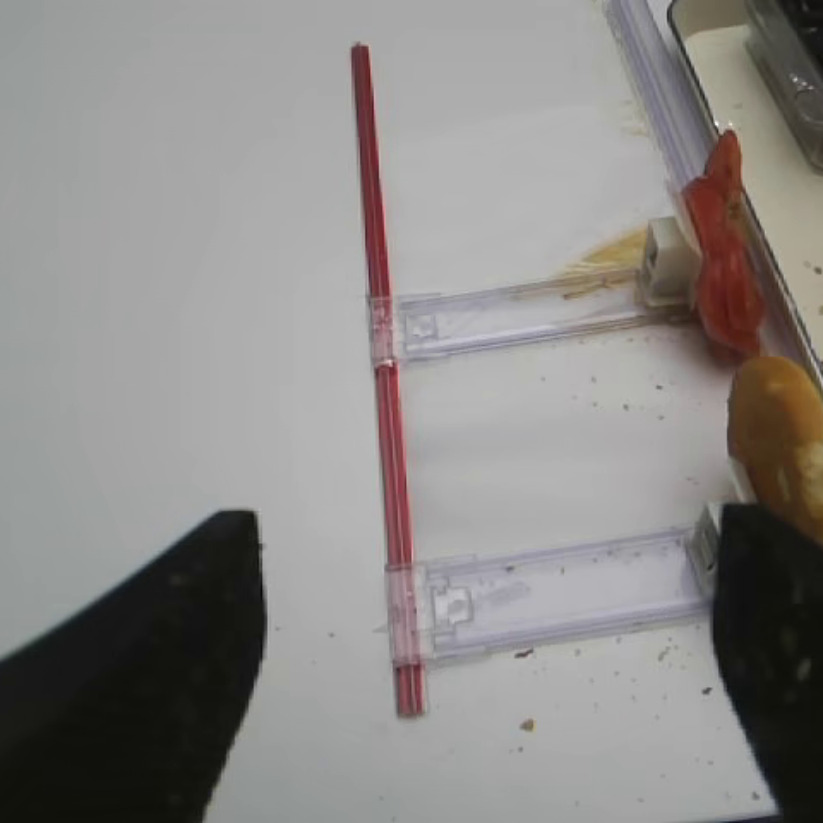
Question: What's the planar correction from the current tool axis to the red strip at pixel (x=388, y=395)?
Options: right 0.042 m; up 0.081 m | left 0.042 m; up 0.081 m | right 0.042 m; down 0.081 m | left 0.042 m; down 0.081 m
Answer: left 0.042 m; down 0.081 m

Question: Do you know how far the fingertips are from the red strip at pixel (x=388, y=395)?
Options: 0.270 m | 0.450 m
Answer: 0.270 m

